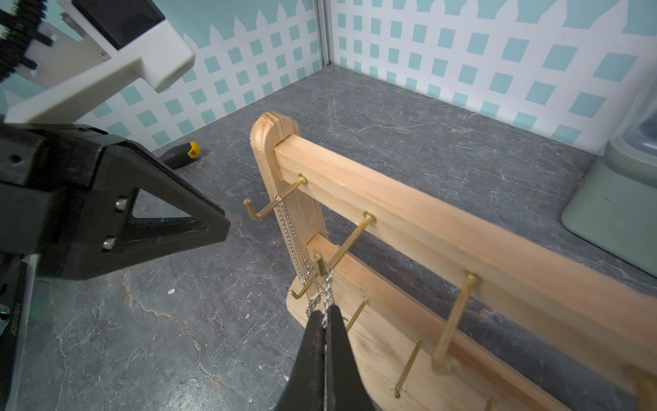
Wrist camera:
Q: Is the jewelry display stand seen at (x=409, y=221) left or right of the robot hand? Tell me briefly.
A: For the jewelry display stand seen at (x=409, y=221), it's right.
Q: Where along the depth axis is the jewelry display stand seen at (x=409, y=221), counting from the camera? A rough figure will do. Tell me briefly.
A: It's roughly 88 mm from the lens.
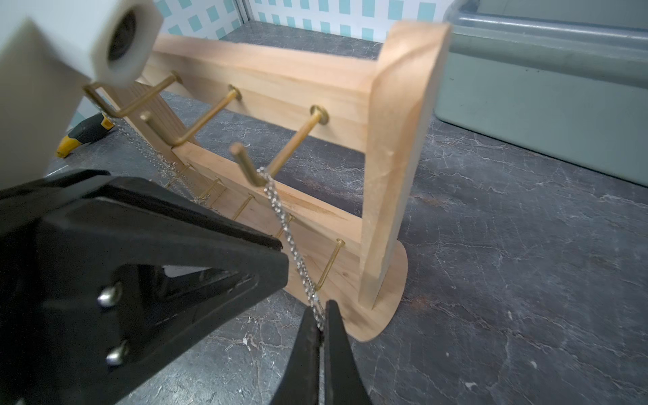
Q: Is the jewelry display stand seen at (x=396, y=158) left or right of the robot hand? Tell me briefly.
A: For the jewelry display stand, it's right.
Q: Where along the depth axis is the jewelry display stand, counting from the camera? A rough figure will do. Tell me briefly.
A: It's roughly 61 mm from the lens.
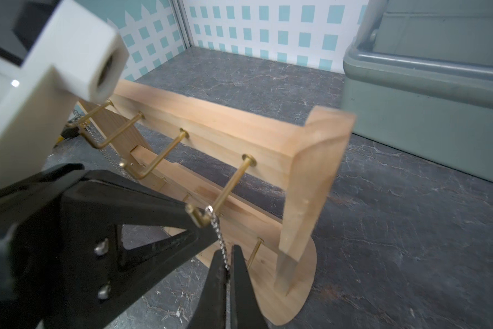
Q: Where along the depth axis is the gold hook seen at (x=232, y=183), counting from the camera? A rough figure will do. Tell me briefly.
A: It's roughly 72 mm from the lens.
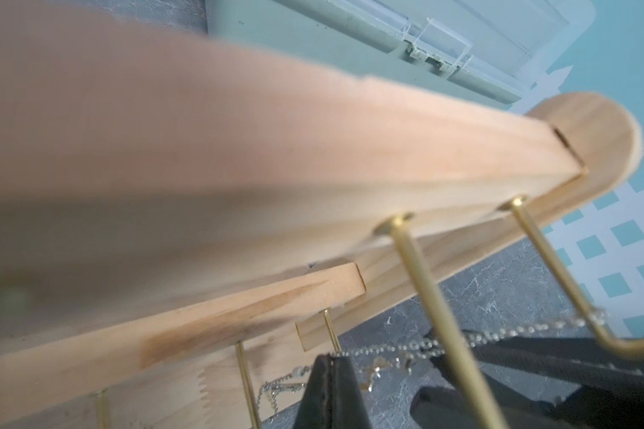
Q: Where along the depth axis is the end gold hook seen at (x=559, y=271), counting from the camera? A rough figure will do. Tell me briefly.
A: It's roughly 59 mm from the lens.
